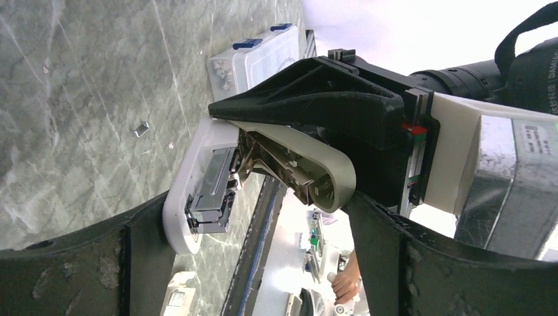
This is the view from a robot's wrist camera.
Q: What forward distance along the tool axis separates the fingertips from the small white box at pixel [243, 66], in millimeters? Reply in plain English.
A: The approach-axis offset between the TCP and the small white box at pixel [243, 66] is 161 millimeters.
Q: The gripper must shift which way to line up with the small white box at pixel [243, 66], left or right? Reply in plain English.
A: For alignment with the small white box at pixel [243, 66], the direction of travel is left.
